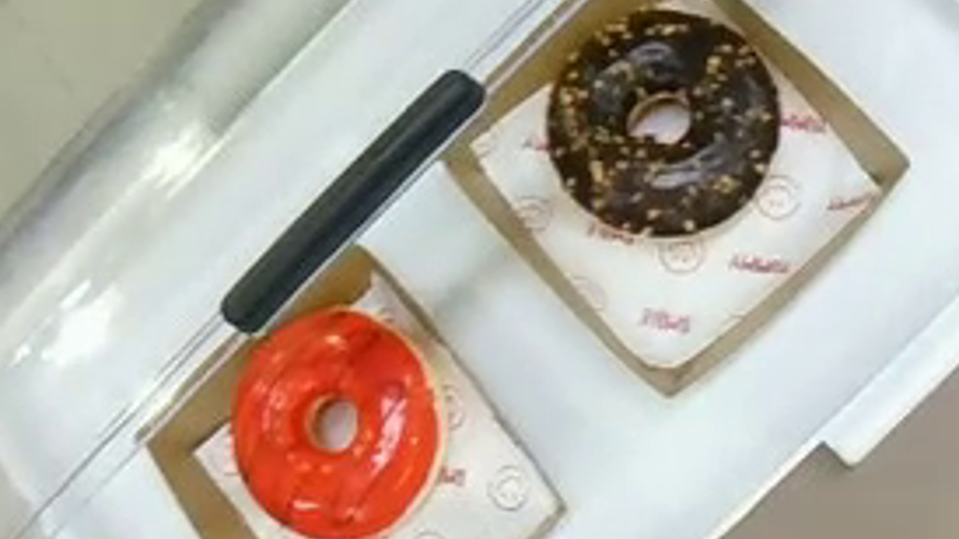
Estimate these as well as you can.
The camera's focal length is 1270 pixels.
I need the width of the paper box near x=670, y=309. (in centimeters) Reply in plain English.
Roughly 15.0 centimetres.
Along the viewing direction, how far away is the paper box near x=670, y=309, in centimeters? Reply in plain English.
I'd say 50.6 centimetres.
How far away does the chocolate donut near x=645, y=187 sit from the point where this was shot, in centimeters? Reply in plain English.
50.8 centimetres or so.
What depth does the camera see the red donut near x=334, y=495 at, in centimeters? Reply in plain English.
Roughly 48.6 centimetres.
